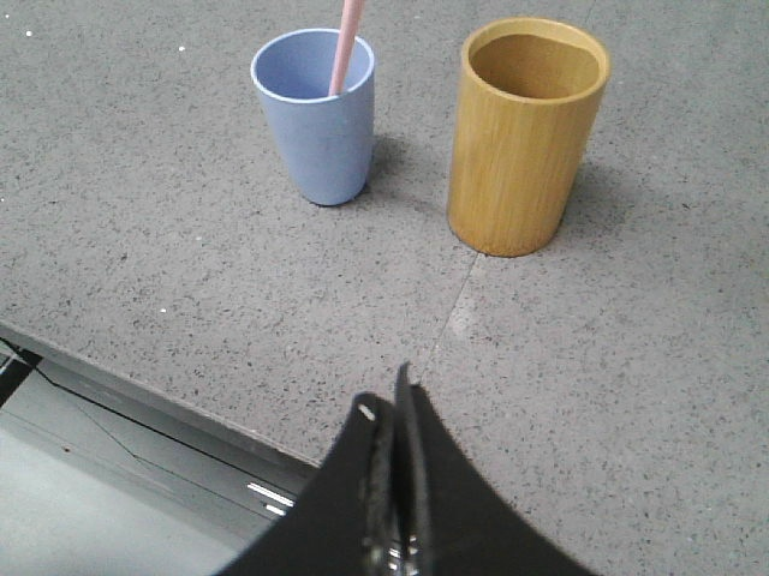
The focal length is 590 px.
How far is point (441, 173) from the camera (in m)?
0.463
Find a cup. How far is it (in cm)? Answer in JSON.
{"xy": [321, 131], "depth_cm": 37.2}
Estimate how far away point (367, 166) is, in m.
0.437
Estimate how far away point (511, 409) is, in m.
0.346
